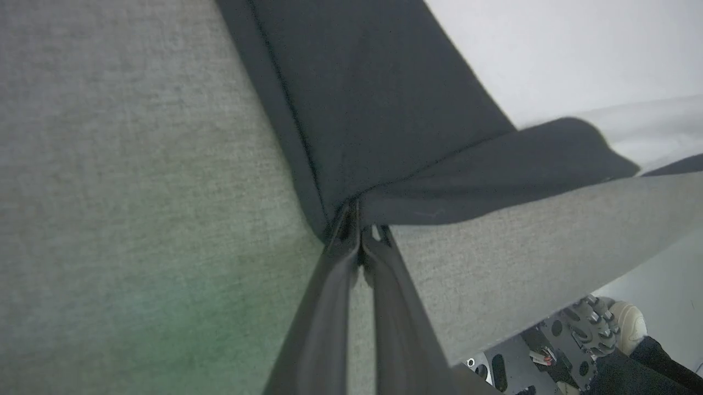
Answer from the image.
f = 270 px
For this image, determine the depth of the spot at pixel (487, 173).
13.2 centimeters
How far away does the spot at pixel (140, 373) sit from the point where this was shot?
8.9 centimeters
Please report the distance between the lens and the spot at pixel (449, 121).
13.0 centimeters
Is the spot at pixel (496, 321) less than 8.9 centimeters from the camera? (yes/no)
no
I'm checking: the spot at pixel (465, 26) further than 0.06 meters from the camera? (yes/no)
yes
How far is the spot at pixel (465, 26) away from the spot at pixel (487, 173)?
7.5 centimeters
